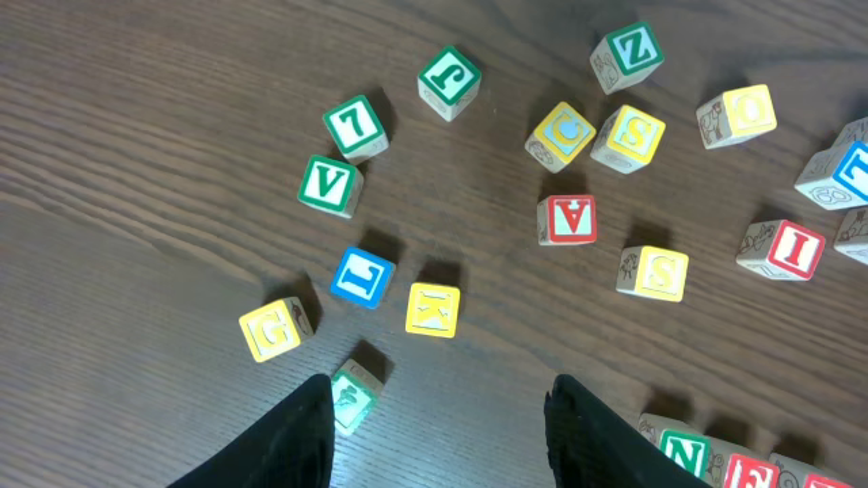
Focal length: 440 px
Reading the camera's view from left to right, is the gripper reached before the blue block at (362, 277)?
No

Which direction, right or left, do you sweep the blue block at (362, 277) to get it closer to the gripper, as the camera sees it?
Right

